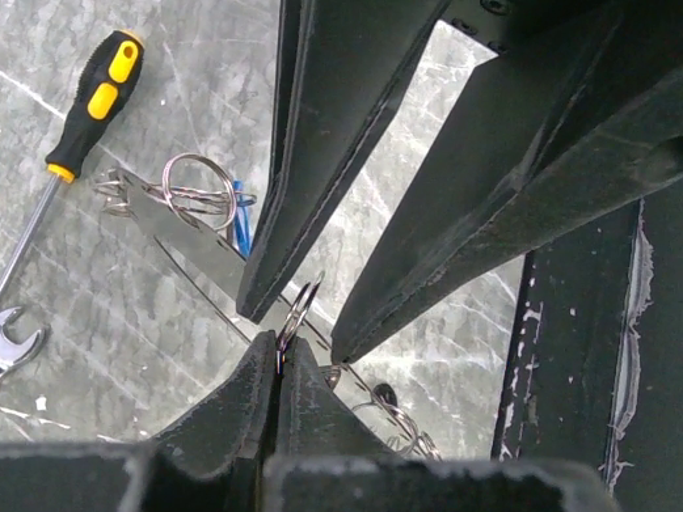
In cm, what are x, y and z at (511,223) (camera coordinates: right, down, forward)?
(2.8, -0.5, 9.5)

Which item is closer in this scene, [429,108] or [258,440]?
[258,440]

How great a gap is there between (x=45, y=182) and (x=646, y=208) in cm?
38.3

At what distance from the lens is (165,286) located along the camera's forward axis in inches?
13.13

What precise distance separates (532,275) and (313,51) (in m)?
0.306

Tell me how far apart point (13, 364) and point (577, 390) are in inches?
12.87

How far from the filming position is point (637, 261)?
14.31 inches

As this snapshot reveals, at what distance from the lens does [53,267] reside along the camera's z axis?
13.00 inches

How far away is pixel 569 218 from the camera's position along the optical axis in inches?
3.65

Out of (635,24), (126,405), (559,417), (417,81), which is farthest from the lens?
(417,81)

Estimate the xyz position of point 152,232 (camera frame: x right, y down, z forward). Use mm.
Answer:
(-116, -14, 343)

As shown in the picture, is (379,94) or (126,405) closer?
(379,94)

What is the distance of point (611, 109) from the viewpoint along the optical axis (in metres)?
0.077

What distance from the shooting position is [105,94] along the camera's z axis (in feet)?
1.119

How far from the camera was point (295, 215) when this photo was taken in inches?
3.97

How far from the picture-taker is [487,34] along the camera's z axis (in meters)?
0.128

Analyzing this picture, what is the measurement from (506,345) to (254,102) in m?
0.223

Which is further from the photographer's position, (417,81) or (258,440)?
(417,81)

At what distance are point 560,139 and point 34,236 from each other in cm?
33.2

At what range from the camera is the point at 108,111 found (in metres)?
0.345

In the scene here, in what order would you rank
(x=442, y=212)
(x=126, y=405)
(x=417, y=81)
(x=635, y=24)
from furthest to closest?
(x=417, y=81)
(x=126, y=405)
(x=442, y=212)
(x=635, y=24)

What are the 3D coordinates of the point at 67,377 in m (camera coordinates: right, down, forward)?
(-0.157, 0.070, 0.312)

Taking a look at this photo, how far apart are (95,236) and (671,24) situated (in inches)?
12.96
